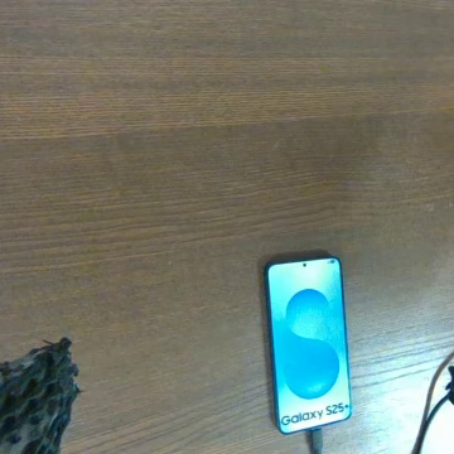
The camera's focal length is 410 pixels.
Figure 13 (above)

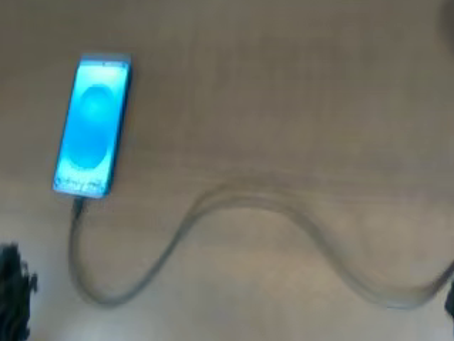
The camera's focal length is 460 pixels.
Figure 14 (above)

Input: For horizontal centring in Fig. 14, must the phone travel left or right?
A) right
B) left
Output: A
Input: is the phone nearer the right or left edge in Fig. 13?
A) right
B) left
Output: A
